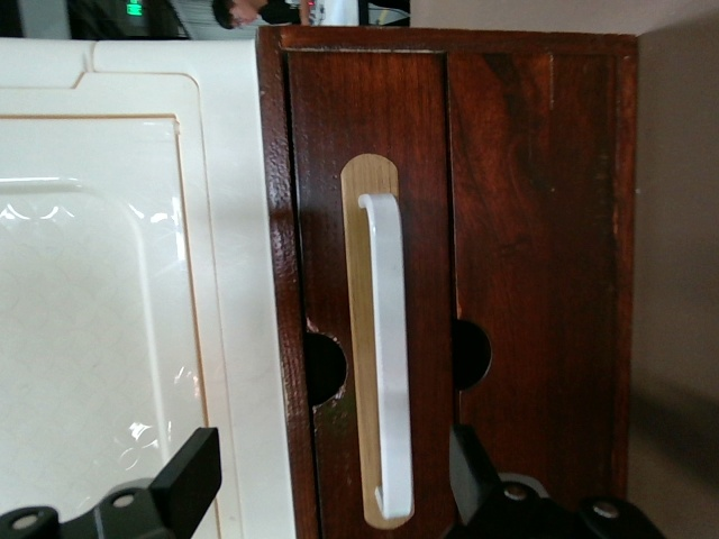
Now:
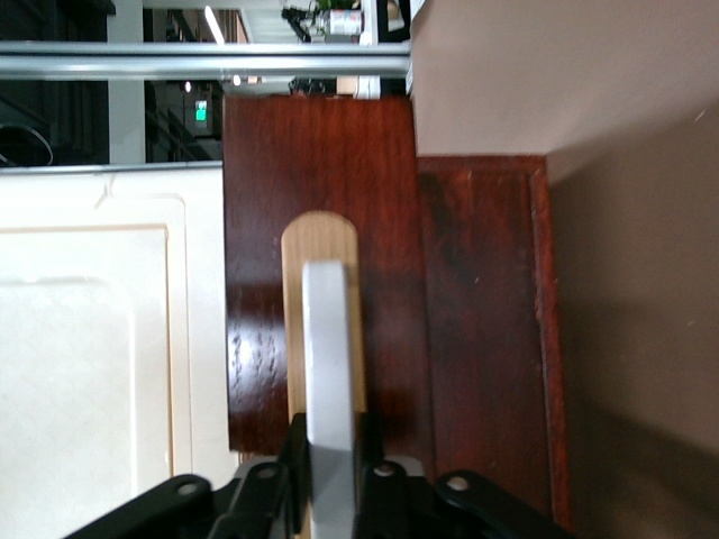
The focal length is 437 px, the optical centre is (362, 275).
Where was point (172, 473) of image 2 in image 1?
[206, 418]
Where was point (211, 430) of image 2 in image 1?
[249, 368]
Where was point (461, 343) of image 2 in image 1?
[531, 261]
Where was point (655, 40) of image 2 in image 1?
out of view
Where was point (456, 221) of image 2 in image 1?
[534, 118]
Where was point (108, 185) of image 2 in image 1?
[88, 56]
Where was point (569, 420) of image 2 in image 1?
[638, 342]
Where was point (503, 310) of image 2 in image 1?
[578, 224]
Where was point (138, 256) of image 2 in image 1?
[141, 156]
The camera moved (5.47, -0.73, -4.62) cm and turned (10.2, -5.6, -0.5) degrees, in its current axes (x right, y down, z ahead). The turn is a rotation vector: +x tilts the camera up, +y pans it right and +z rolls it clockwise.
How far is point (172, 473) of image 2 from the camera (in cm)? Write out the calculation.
Match in image 1: (206, 418)
Lens distortion: small
With the camera's turn undone = (206, 418) rotated by (-10.2, 5.6, 0.5) degrees = (241, 503)
Parallax in x = 241 − 172 = 69 px
Pixels from centre = 241 − 362 = -121 px
Depth = (focal length × move right − pixels from centre × move ahead) / parallax = (437 × 5.47 − (-121) × (-4.62)) / 69 = (2390.39 − 559.02) / 69 = 1831.37 / 69 = 26.5 cm
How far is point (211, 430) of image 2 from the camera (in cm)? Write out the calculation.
Match in image 1: (249, 368)
Lens distortion: small
With the camera's turn undone = (249, 368) rotated by (-10.2, 5.6, 0.5) degrees = (288, 450)
Parallax in x = 288 − 211 = 77 px
Pixels from centre = 288 − 362 = -74 px
Depth = (focal length × move right − pixels from centre × move ahead) / parallax = (437 × 5.47 − (-74) × (-4.62)) / 77 = (2390.39 − 341.88) / 77 = 2048.51 / 77 = 26.6 cm
